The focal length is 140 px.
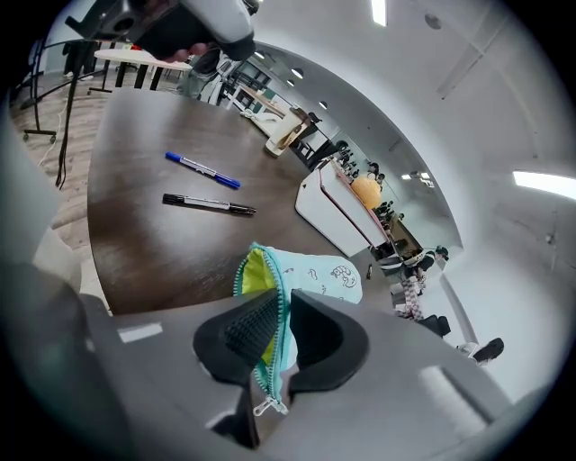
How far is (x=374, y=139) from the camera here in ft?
13.800

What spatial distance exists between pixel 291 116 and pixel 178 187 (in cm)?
40.5

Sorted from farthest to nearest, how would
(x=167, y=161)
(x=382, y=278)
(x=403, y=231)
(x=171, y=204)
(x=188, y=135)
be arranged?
1. (x=403, y=231)
2. (x=382, y=278)
3. (x=188, y=135)
4. (x=167, y=161)
5. (x=171, y=204)

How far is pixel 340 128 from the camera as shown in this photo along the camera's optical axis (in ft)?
14.668

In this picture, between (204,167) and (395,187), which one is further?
(395,187)

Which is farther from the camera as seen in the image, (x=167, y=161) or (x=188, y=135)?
(x=188, y=135)

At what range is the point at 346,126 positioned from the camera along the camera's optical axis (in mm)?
4350

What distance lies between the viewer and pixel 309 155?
2341mm

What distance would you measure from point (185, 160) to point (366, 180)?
1.418ft

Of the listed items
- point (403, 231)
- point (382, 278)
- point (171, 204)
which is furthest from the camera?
point (403, 231)

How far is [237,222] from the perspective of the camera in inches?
8.07

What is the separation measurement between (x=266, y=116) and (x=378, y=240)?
75.1 centimetres

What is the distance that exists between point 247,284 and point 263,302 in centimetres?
6.1

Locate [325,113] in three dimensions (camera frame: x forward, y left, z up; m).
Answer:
(4.337, -1.473, 4.397)

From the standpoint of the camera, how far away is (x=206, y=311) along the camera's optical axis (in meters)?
0.061

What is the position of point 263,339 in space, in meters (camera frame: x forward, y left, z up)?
(0.082, 0.018, -0.084)

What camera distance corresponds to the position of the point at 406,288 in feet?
6.843

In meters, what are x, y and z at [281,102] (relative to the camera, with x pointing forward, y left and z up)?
(2.376, 0.142, 2.726)

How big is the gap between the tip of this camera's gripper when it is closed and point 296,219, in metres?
0.242

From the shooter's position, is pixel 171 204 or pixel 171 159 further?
pixel 171 159

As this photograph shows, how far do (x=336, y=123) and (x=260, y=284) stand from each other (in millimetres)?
6232

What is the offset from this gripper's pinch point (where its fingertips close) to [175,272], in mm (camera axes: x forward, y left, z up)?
(6, 108, 6)

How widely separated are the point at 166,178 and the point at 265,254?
184 mm

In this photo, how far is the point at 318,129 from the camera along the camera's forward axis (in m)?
2.266

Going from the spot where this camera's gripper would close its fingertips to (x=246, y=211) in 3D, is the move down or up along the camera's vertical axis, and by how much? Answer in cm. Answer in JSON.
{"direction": "up", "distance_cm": 7.9}

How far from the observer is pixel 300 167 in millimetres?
638

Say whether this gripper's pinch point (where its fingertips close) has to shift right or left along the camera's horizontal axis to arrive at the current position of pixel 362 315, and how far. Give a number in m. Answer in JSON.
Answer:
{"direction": "right", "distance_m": 0.049}
